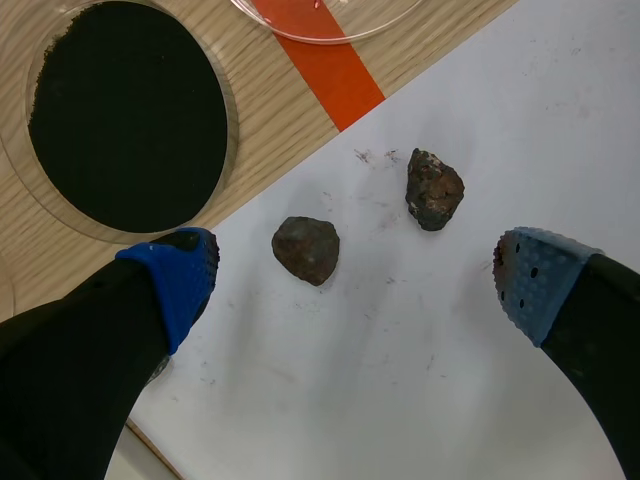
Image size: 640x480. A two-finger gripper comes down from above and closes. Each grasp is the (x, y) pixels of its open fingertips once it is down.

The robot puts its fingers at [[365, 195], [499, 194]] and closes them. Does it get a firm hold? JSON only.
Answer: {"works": true}

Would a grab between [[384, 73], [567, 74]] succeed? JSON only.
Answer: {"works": false, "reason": "misses"}

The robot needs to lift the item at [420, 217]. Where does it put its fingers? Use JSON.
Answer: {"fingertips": [[377, 187], [487, 191]]}

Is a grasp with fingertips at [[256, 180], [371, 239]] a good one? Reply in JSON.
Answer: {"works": false, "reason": "slips"}

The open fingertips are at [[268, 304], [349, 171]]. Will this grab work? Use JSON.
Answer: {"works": true}

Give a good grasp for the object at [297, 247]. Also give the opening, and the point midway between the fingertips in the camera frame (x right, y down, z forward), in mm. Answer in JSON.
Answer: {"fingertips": [[252, 215], [363, 273]], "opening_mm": 48, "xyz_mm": [-6, -1, 152]}

